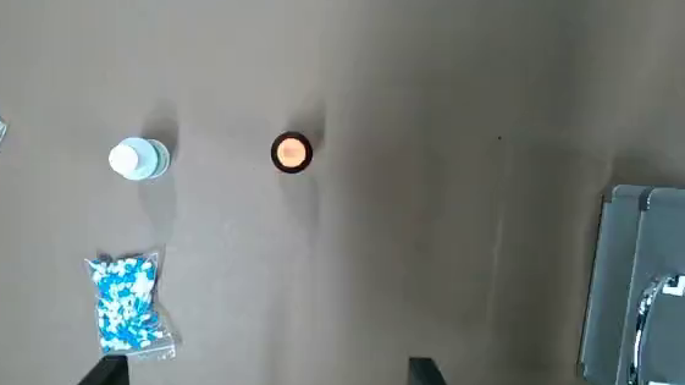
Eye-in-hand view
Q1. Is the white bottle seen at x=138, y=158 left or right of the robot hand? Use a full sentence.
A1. With the gripper as reference, the white bottle seen at x=138, y=158 sits to the left.

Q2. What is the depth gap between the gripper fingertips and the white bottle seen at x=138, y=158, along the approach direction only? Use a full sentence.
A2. The fingertips would draw level with the white bottle seen at x=138, y=158 after a forward move of 0.333 metres.

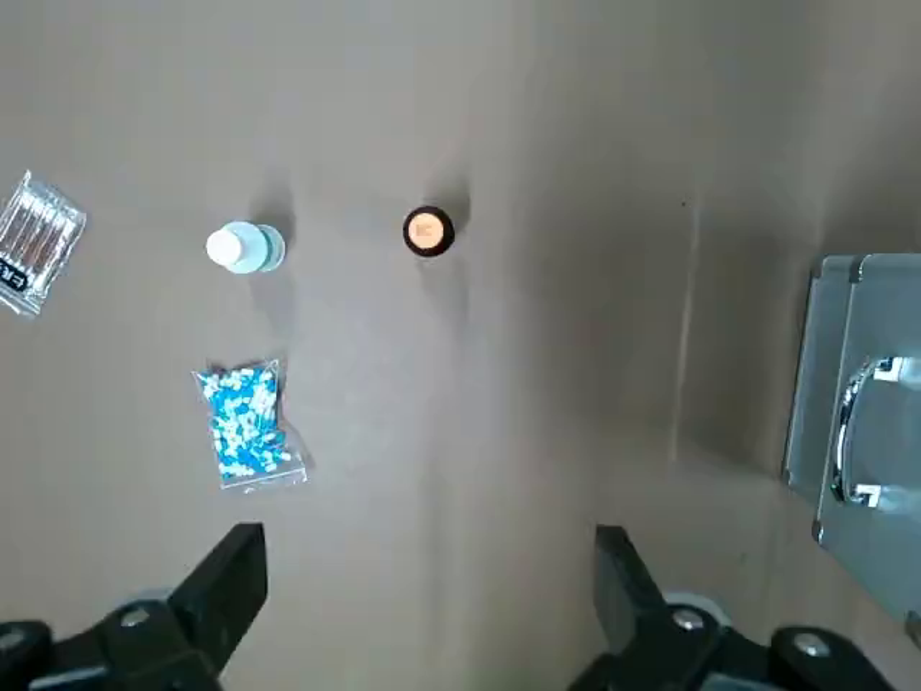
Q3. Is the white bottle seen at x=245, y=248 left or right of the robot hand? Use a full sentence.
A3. With the gripper as reference, the white bottle seen at x=245, y=248 sits to the left.

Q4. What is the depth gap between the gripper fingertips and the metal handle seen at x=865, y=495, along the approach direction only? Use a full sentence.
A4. The fingertips would draw level with the metal handle seen at x=865, y=495 after a forward move of 0.243 metres.

